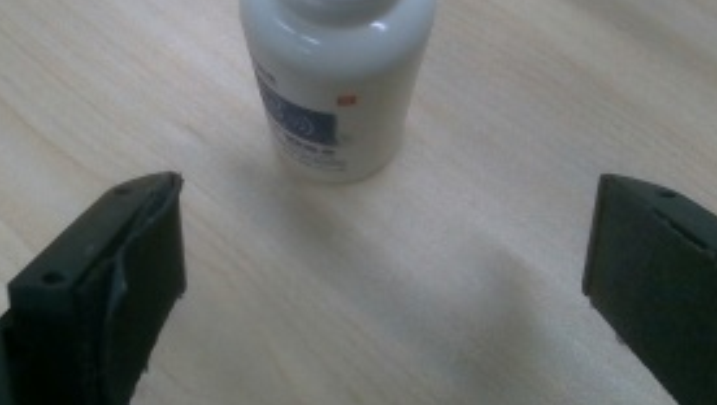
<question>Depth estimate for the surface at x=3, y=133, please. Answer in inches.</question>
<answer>About 5.0 in from the camera.</answer>
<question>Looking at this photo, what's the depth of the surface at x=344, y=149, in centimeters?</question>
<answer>Estimated at 10.4 cm.</answer>
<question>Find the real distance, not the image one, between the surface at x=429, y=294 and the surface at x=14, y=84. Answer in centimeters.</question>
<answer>Somewhere around 11.0 cm.</answer>
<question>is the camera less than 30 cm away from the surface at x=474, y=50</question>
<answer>Yes</answer>
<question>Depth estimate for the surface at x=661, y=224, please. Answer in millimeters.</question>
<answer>It's roughly 78 mm from the lens.</answer>
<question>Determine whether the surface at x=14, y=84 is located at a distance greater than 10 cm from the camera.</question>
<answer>Yes</answer>
